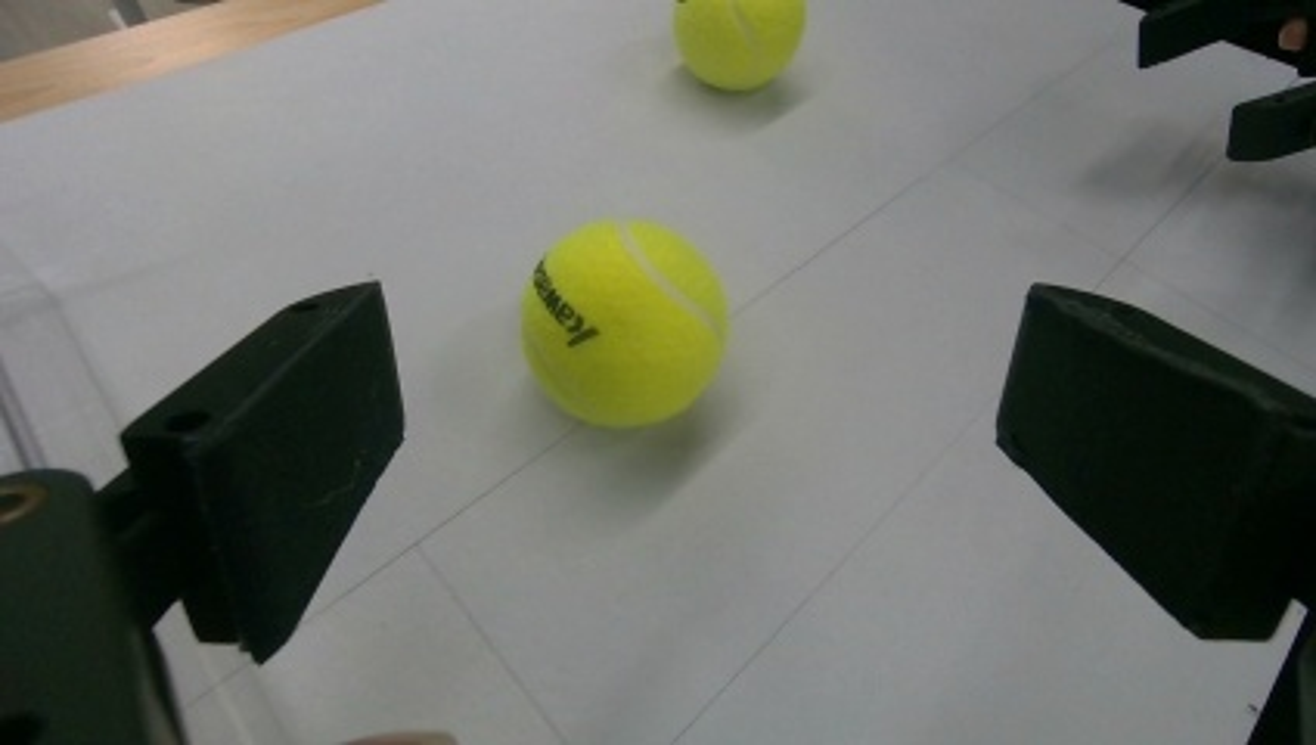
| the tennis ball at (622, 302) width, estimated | 0.061 metres |
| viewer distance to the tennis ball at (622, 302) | 0.190 metres |
